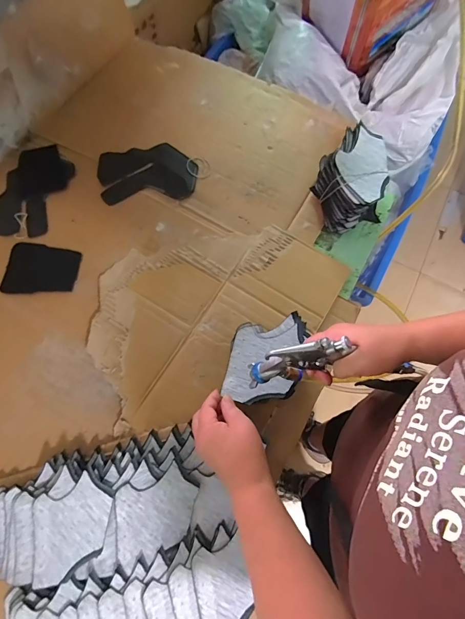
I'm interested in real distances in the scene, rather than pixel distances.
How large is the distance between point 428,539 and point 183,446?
1.168 feet

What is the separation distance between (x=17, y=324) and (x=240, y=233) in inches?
16.52

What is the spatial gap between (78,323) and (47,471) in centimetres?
22.7

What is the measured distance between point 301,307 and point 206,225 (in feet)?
0.760

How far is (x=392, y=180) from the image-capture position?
0.979 metres

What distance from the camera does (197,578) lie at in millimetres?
437

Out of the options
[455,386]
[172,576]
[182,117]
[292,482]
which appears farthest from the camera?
[292,482]

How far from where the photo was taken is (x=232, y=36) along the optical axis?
108.5 centimetres

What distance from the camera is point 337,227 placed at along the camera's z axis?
2.077 feet

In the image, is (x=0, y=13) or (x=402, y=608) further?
(x=0, y=13)

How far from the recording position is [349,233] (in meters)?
0.655

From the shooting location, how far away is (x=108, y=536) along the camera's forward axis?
44.8 centimetres

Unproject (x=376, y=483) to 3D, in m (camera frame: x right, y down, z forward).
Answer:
(0.109, 0.132, 0.257)

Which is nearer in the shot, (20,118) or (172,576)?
(172,576)

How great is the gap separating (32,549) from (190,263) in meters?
0.467

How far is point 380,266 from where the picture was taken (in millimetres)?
929

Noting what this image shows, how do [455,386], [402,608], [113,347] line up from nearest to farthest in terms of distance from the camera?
[402,608] → [455,386] → [113,347]

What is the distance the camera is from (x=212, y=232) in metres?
0.630

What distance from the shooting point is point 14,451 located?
516 millimetres

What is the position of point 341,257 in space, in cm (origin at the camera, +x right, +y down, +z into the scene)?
(20.7, -9.9, 64.0)

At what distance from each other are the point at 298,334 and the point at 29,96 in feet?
2.303

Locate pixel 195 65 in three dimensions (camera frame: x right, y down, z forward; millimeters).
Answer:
(-82, -545, 756)

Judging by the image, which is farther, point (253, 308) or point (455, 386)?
point (253, 308)
